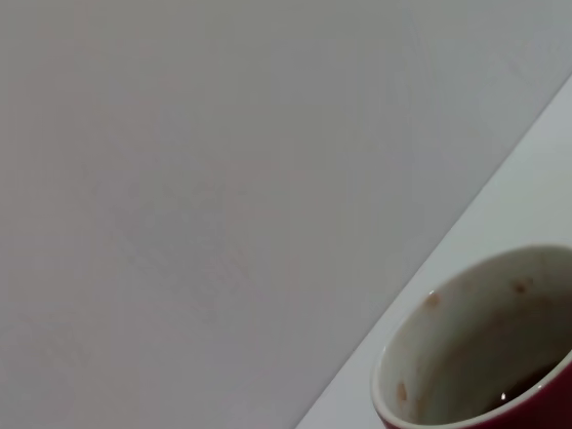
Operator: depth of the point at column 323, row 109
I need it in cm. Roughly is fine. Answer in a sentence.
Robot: The depth of the point at column 323, row 109 is 45cm.
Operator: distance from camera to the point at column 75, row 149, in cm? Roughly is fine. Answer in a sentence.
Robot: Along the camera's viewing axis, the point at column 75, row 149 is 35cm out.
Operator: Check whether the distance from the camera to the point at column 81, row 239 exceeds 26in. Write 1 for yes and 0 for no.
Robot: 0
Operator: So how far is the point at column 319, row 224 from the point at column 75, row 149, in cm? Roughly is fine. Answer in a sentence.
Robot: Measured point to point, the point at column 319, row 224 and the point at column 75, row 149 are 18cm apart.
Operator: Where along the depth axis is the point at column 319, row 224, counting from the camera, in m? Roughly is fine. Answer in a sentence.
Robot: Looking through the camera, the point at column 319, row 224 is about 0.45m away.
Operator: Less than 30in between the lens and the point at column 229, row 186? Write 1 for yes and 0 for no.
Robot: 1
